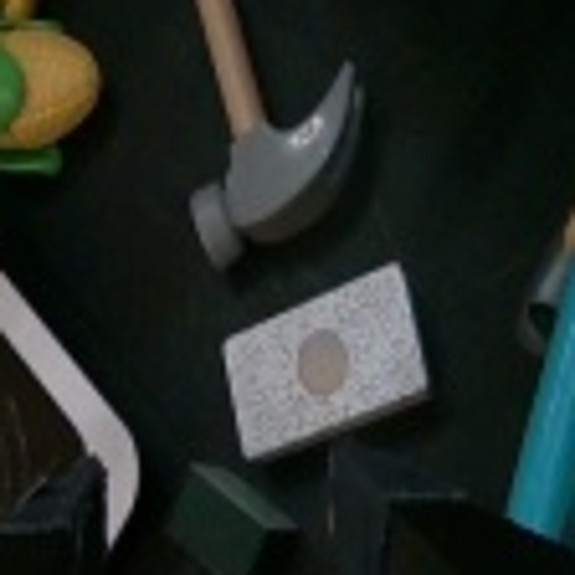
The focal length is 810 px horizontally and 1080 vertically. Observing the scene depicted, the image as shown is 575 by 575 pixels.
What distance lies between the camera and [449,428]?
0.940ft

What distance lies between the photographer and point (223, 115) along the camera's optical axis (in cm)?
33.5

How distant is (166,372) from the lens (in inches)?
12.70

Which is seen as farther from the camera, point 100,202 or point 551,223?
point 100,202

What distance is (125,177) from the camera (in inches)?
13.56

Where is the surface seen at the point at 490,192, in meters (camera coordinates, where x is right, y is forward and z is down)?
(0.070, 0.298, -0.024)

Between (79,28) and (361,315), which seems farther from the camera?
(79,28)

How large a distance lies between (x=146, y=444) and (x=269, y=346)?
0.06m

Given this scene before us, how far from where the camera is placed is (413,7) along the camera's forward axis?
319 millimetres

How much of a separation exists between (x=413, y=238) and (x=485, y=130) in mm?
37

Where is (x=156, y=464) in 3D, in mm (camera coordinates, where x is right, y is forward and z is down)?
(-52, 316, 53)

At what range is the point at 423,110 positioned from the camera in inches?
12.22

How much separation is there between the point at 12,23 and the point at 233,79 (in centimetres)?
10.5

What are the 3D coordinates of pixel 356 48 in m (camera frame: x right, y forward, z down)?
(0.025, 0.323, -0.068)

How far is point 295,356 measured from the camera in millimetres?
291

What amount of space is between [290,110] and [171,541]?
13.5 cm

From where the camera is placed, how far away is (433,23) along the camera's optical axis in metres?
0.32

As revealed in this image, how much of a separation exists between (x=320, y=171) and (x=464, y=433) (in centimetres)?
8.5

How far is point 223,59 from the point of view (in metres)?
0.32

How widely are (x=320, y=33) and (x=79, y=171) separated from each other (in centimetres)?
11.2

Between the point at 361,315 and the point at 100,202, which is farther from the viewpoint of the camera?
the point at 100,202
